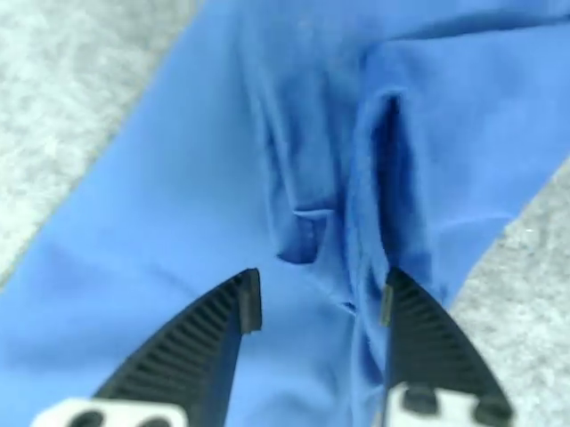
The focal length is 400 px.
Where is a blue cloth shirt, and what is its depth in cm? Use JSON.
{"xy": [179, 221], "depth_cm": 15.1}
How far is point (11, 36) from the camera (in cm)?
13.3
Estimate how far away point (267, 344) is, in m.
0.16
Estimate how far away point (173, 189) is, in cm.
14.8
